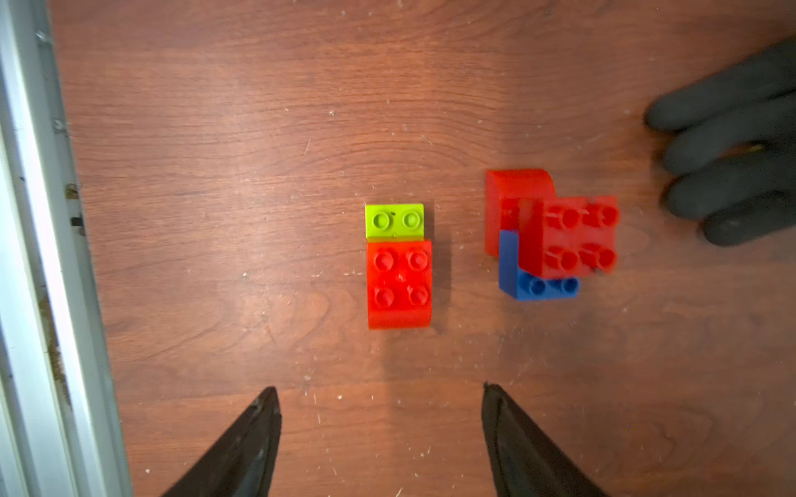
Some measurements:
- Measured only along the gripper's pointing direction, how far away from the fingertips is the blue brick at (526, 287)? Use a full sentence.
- Counting only the direction the gripper points, the blue brick at (526, 287) is ahead of the jaw tips by 5.1 cm.
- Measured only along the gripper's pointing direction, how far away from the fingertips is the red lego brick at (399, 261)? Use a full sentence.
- Counting only the direction the gripper points, the red lego brick at (399, 261) is ahead of the jaw tips by 5.8 cm.
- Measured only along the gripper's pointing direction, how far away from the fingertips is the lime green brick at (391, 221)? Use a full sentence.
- Counting only the direction the gripper points, the lime green brick at (391, 221) is ahead of the jaw tips by 7.6 cm.
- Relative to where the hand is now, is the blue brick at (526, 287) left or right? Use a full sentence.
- In this image, the blue brick at (526, 287) sits on the gripper's right.
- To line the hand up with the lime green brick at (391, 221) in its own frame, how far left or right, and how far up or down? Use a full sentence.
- The alignment correction needed for the lime green brick at (391, 221) in the tool frame is 0.2 cm right and 3.1 cm up.
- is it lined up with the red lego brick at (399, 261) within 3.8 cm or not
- yes
